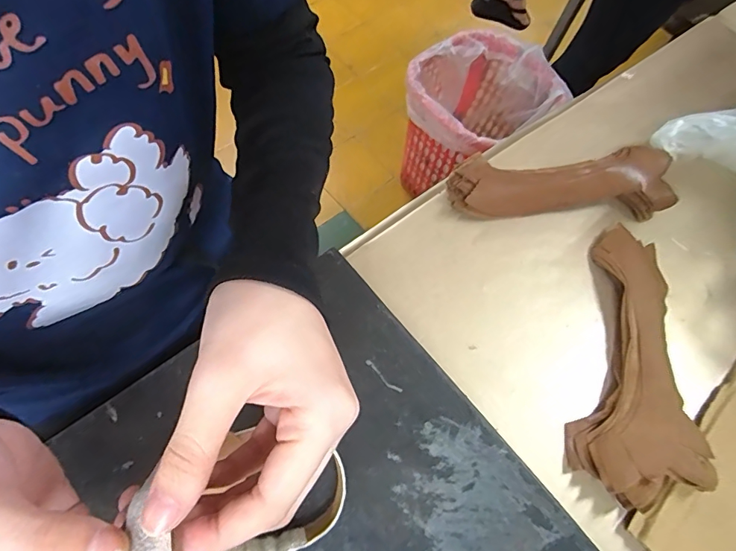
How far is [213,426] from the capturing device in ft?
0.513

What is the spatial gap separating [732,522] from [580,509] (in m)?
0.107

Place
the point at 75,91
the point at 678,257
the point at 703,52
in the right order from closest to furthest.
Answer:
the point at 75,91, the point at 678,257, the point at 703,52

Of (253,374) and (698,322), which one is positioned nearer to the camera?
(253,374)

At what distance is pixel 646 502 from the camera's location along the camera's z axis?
0.319 meters

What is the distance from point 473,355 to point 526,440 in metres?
0.072

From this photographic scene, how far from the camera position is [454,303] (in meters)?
0.387

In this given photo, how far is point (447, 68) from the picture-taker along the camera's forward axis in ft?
3.515

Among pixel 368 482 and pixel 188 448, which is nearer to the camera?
pixel 188 448

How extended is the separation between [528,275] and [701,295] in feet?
0.500

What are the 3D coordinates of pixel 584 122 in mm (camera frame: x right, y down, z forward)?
(243, -173, 521)

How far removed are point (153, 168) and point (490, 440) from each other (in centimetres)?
28.2

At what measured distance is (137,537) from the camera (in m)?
0.154

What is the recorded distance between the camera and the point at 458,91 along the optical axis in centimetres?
108.9

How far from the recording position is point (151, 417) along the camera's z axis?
0.951 feet

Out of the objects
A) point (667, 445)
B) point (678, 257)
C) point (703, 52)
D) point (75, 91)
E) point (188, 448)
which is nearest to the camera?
point (188, 448)

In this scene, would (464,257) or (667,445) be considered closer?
(667,445)

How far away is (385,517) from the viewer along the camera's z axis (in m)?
0.286

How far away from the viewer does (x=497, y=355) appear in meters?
0.371

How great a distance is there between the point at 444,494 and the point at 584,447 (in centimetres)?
11.8

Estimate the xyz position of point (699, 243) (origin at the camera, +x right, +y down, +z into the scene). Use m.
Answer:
(0.304, -0.030, 0.434)

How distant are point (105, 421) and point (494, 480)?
26.3cm

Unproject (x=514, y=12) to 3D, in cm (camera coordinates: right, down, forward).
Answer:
(41.3, -74.9, 129.5)
